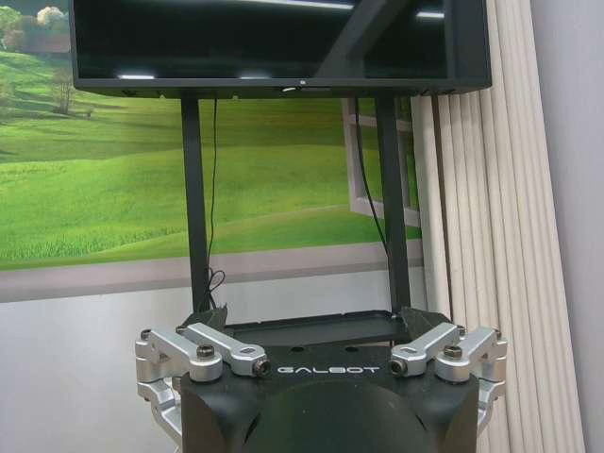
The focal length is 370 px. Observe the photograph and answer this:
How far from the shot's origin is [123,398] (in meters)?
1.009

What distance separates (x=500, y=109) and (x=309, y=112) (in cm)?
53.4

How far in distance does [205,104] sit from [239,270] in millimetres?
481

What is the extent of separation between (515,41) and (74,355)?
1499 millimetres

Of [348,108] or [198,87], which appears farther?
[348,108]

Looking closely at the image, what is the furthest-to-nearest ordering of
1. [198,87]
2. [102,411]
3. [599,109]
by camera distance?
[102,411] > [599,109] > [198,87]

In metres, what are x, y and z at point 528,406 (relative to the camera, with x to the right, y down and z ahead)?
(0.625, 0.479, 0.983)

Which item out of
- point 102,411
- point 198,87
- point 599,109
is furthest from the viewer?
point 102,411

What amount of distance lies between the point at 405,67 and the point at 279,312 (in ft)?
2.387

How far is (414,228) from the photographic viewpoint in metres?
1.119

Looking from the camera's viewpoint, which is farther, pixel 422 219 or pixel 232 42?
pixel 422 219

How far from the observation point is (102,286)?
3.315 feet

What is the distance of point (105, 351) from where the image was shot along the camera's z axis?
1.006 meters

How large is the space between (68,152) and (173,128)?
29.0 cm

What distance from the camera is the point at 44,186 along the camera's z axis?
100.0cm

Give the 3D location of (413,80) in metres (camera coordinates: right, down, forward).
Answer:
(0.284, -0.358, 0.885)

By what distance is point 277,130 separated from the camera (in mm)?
1079

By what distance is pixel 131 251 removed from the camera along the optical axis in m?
1.022

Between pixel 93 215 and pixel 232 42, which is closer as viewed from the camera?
pixel 232 42

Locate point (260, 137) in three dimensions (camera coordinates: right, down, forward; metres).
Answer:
(-0.103, -0.266, 1.072)

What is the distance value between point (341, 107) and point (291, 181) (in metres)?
0.273

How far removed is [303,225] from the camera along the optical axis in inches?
42.52

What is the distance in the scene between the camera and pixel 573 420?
3.263 ft
